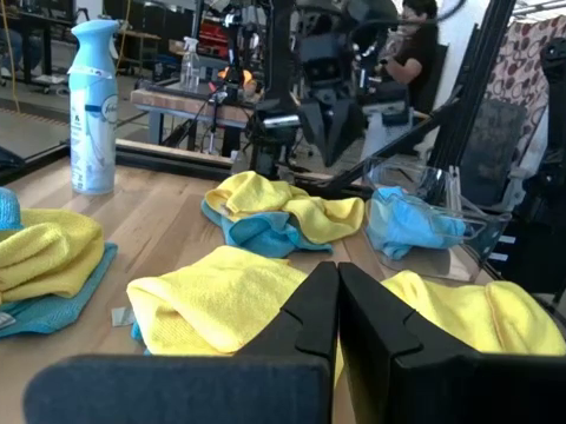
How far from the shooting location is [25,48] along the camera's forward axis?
15.569 feet

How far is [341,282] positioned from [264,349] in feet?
0.112

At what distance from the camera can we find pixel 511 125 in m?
2.673

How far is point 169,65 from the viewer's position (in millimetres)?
4205

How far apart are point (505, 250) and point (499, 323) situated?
0.549 m

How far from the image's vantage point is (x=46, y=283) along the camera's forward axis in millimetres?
330

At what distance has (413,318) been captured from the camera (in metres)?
0.069

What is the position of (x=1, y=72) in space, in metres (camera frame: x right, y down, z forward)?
(-3.601, -1.794, 5.094)

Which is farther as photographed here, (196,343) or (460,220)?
(460,220)

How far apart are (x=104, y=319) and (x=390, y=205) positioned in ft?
1.263

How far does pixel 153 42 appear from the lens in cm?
429.4

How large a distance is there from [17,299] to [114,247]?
0.424ft

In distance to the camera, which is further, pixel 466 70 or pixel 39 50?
pixel 39 50

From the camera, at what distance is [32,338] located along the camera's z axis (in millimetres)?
311

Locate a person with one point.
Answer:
(412, 47)

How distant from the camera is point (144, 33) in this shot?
4.273m

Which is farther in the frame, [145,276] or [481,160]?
[481,160]

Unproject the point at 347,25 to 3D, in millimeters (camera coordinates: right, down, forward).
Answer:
(76, -219, 444)
